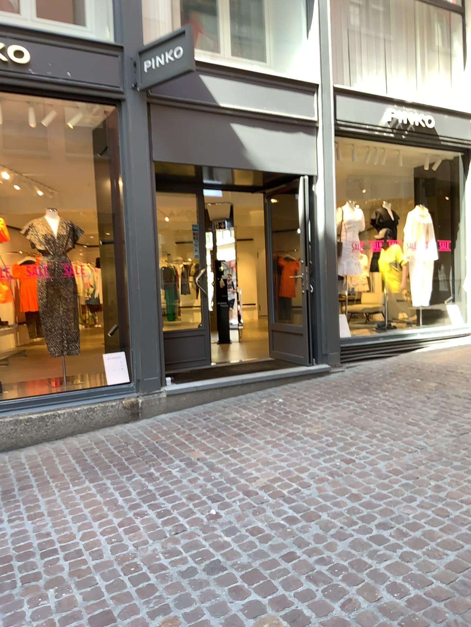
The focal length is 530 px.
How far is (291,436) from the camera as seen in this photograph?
411 centimetres

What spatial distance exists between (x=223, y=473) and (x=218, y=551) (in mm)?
970

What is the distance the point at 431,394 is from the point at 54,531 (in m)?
3.36

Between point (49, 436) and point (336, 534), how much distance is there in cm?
289

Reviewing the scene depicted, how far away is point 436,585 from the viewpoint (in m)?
2.15

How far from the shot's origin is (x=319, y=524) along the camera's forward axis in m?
2.72

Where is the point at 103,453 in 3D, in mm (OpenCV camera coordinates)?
(-1046, 1110, 4121)

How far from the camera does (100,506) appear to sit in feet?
10.5

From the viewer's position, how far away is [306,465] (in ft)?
11.5

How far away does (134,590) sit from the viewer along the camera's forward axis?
7.60ft

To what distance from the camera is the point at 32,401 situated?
15.9 ft

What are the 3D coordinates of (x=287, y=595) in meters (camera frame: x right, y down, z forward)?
(0.21, 1.17, 2.17)

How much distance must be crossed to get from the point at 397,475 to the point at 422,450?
434mm

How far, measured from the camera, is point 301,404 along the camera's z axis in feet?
16.3

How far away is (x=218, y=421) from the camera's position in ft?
15.5

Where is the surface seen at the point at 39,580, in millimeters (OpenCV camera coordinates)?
(-935, 1277, 2494)
